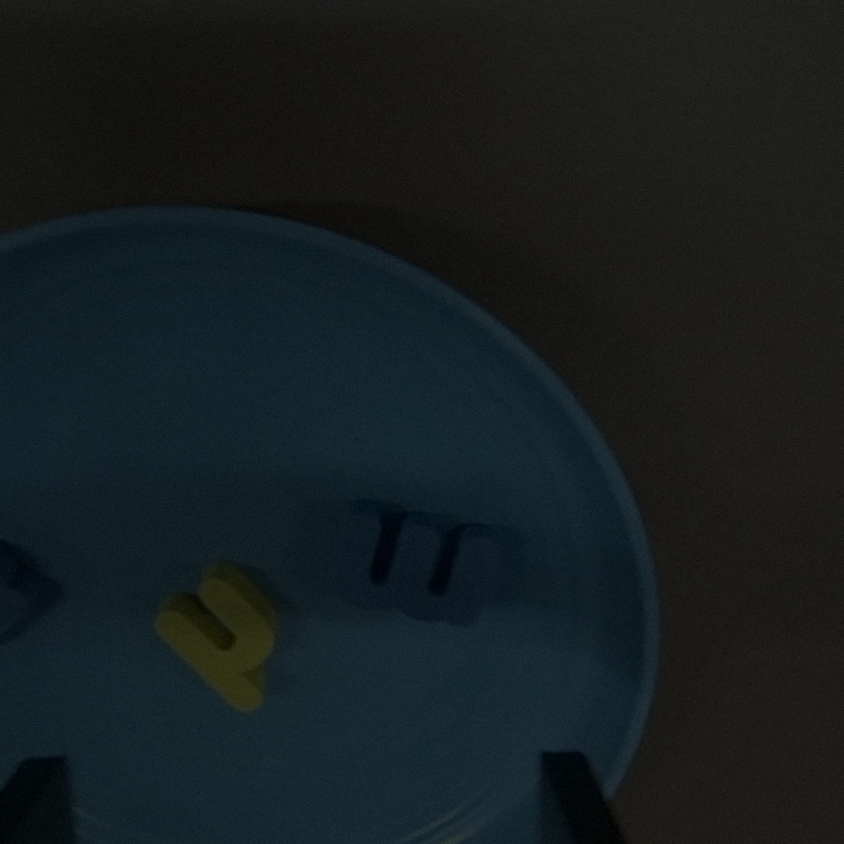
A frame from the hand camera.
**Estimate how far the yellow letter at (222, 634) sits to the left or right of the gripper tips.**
left: 2.4 cm

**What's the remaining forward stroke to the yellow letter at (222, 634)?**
6.6 cm

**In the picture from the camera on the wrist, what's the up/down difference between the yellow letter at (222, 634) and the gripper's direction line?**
up: 0.4 cm

